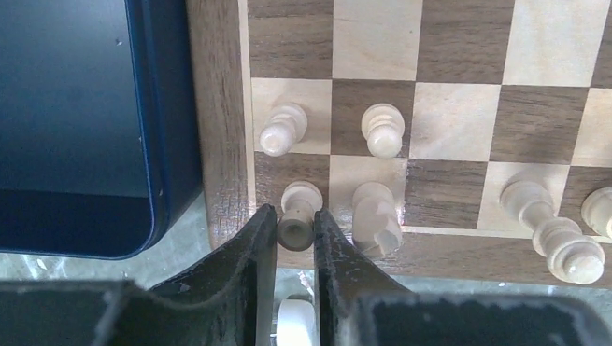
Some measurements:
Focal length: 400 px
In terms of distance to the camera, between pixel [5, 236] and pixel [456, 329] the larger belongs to pixel [5, 236].
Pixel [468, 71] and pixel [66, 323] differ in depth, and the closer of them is pixel [66, 323].
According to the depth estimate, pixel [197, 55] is 15 centimetres from the camera.
